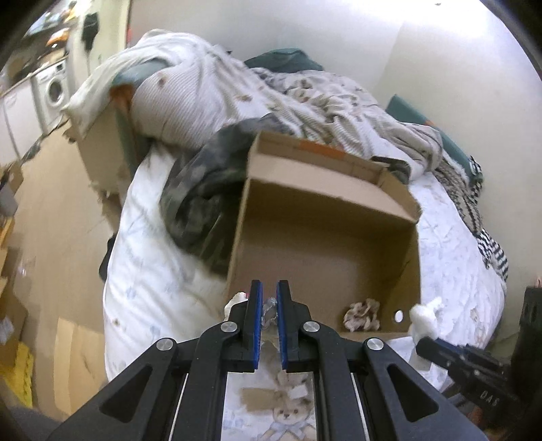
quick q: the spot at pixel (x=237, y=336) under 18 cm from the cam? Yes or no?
yes
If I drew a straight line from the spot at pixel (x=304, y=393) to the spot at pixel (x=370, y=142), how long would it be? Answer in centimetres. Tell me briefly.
Best guess: 57.6 cm.
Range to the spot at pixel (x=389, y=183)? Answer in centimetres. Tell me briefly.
39.1 cm or so.
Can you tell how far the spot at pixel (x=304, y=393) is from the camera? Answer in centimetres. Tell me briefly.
Approximately 20.7 cm.
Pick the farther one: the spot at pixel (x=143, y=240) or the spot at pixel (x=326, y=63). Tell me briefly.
It would be the spot at pixel (x=326, y=63).
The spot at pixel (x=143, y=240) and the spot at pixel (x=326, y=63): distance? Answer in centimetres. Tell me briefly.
My estimate is 172.6 cm.
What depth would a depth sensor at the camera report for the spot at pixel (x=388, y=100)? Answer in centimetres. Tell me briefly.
128.4 cm or so.
